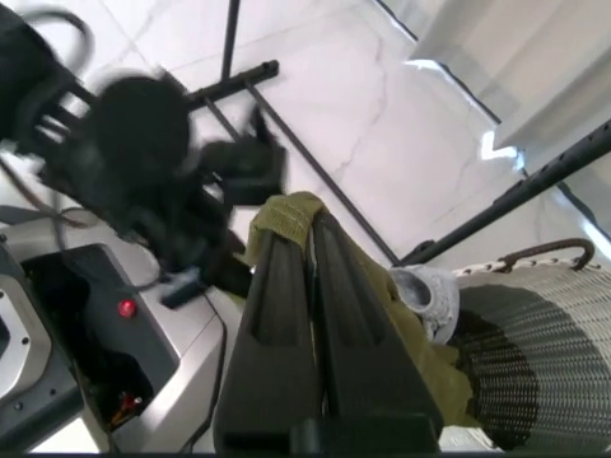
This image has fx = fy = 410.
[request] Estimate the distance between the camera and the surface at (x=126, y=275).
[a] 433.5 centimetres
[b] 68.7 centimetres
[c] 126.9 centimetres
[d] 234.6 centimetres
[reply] b
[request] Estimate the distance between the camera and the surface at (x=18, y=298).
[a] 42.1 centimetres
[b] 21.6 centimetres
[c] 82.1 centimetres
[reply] a
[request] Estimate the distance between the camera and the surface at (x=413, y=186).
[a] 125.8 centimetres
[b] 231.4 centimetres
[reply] a
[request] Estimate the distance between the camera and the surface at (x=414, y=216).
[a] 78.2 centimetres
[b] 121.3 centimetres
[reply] b
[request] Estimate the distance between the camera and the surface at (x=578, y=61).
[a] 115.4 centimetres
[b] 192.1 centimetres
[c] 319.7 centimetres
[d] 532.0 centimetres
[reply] a
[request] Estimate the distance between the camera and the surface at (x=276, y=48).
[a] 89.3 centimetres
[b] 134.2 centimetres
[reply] b
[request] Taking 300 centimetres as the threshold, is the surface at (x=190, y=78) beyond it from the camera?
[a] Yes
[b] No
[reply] b
